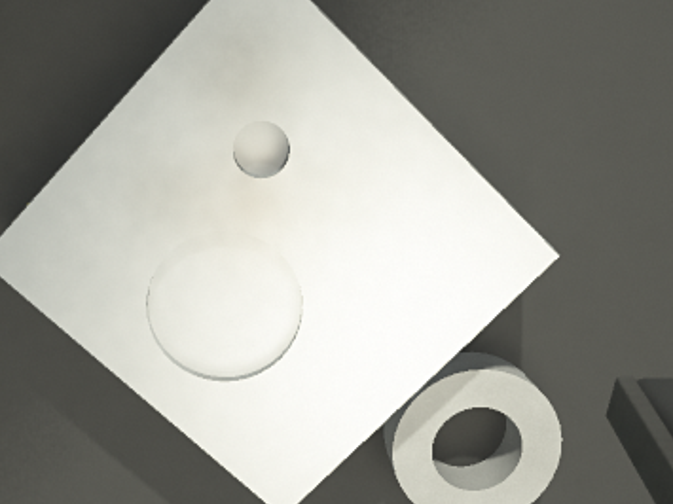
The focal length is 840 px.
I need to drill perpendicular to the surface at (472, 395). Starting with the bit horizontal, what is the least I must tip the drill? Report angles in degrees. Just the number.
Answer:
90
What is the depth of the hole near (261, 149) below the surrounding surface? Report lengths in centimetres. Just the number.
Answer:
0.9
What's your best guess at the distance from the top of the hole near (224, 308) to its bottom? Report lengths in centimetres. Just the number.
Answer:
0.4
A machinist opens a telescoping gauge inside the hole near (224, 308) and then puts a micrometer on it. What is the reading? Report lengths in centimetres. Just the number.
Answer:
4.9
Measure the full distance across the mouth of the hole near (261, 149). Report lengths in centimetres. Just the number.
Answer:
1.7
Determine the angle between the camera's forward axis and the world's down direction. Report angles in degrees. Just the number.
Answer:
13
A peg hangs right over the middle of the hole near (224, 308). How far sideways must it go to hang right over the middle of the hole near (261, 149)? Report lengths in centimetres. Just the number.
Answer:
5.0
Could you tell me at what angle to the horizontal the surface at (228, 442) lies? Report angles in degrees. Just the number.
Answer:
0
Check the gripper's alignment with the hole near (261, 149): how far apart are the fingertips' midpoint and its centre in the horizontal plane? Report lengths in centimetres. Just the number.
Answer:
2.2
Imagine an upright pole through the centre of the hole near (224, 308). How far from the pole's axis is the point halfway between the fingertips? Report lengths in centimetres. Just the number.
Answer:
2.9
